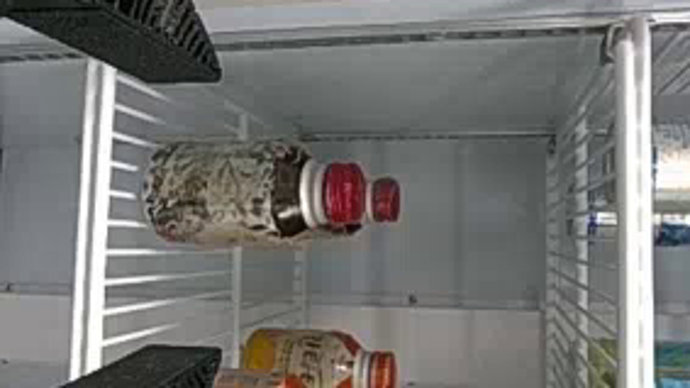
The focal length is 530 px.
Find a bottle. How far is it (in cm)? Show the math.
Position in the image: (345, 372)
Edges: (248, 339), (396, 381)
Size in the image = √((396 − 248)² + (381 − 339)²) = 154 px
Actual size ≈ 13.2 cm
Depth = focal length × actual size / size in the image = 530 × 13.2 / 154 = 45.4 cm
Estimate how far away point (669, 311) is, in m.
0.56
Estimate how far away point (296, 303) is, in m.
0.60
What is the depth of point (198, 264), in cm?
61.9
